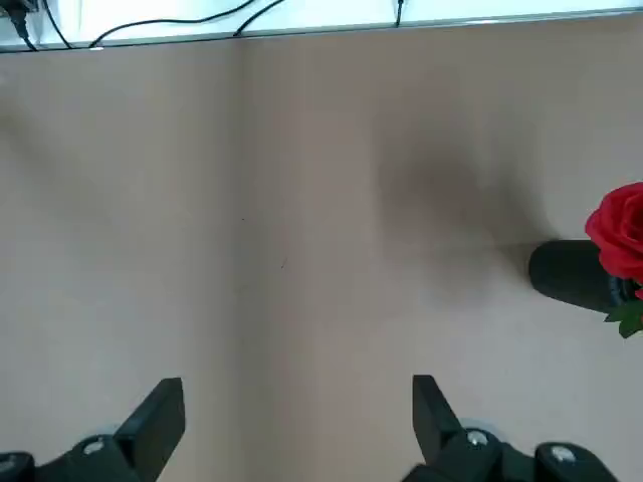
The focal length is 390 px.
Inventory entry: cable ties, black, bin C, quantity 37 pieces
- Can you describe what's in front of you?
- A red rose in a dark container is at the right of a plain pale surface, with black gripper parts at the bottom and dark cables along the top.
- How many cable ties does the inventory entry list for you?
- The entry lists 37 pieces.
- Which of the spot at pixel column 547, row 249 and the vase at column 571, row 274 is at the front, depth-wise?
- the vase at column 571, row 274
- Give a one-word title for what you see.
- Rose
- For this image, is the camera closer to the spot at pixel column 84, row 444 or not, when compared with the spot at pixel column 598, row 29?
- yep
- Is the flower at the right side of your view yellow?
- No, it's red.
